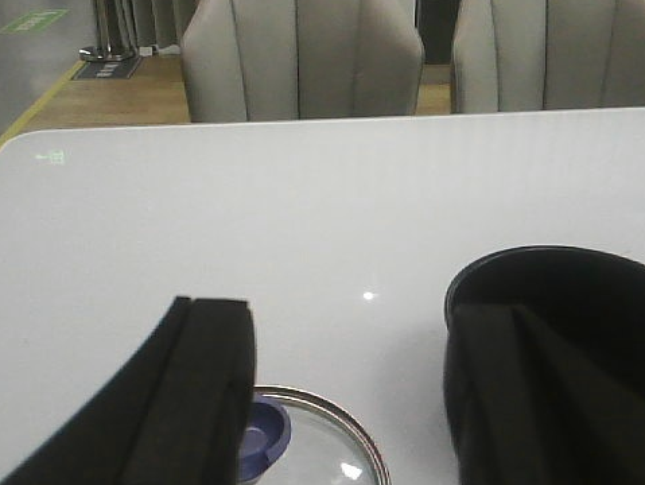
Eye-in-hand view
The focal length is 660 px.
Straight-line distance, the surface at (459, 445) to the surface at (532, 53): 1.401 m.
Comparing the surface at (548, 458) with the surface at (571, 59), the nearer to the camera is the surface at (548, 458).
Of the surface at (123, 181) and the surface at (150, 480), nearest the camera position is the surface at (150, 480).
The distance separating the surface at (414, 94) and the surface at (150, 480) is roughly 1.287 m.
